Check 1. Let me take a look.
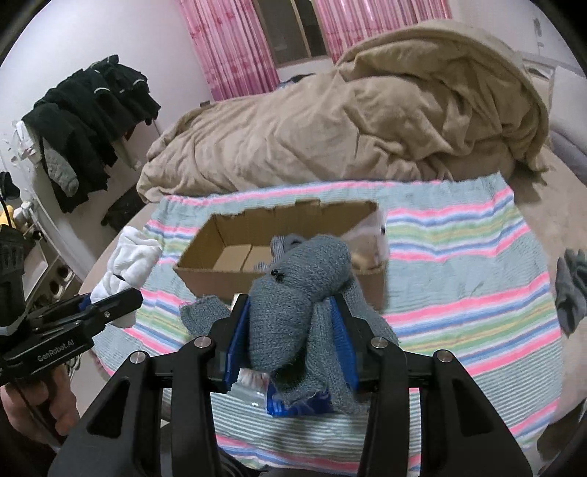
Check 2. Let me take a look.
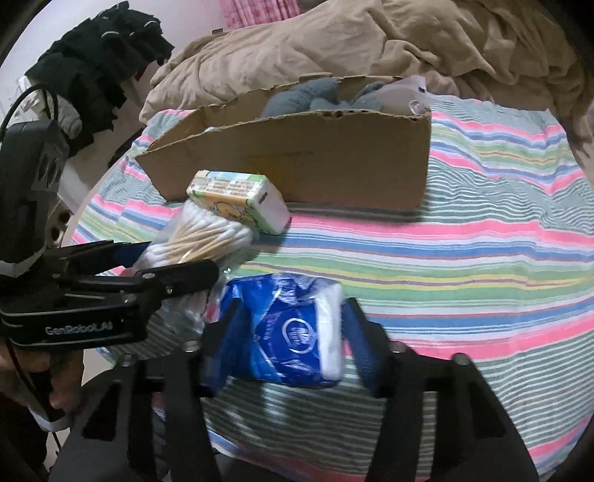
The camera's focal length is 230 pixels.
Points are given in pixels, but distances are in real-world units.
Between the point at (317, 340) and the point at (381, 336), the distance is 3 centimetres.
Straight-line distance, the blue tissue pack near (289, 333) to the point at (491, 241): 14 centimetres.
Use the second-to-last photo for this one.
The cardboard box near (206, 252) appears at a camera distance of 33 centimetres.
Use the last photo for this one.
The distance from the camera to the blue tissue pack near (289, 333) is 10 centimetres.
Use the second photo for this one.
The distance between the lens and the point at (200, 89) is 42 centimetres.
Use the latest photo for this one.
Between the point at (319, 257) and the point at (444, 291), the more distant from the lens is the point at (319, 257).
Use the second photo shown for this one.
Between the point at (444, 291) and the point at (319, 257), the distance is 8 centimetres.
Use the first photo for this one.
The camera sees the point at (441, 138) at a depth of 32 centimetres.
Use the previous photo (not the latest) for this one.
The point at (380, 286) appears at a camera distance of 20 centimetres.
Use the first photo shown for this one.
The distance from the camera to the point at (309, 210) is 30 centimetres.
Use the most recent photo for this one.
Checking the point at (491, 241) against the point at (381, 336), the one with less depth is the point at (381, 336).
